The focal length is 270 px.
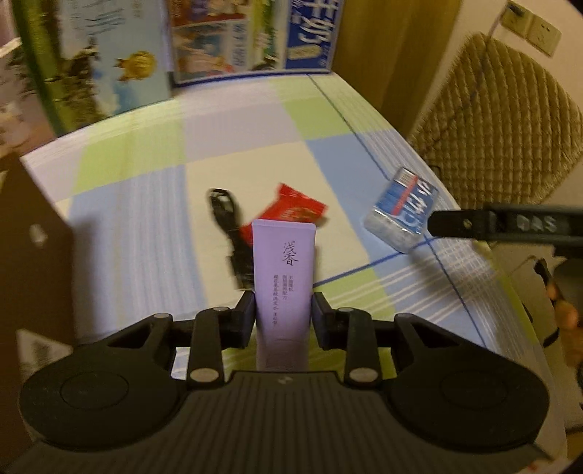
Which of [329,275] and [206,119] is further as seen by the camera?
[206,119]

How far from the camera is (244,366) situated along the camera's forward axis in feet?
0.60

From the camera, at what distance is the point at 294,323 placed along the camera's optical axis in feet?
0.43

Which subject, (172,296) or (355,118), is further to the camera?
(355,118)

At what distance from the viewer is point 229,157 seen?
296mm

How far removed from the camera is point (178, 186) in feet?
0.87

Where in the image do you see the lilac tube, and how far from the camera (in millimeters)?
(283, 277), 128 millimeters

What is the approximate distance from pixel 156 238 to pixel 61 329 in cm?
12.2

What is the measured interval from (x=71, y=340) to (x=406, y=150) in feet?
1.44

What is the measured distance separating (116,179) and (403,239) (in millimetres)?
311

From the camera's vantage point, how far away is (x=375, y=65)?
0.58 m

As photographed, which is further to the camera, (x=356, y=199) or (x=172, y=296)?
(x=356, y=199)

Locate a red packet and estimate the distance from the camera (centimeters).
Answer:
[295, 210], 22.9 centimeters

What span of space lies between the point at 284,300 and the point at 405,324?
0.06 m

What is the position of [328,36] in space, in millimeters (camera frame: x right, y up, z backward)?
(74, 336, -375)

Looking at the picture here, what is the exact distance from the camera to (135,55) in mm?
270

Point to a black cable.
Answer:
[226,226]

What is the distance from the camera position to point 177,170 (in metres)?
0.28

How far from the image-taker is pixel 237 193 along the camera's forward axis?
26.9 centimetres

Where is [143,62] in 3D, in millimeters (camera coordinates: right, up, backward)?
(-197, 236, -286)
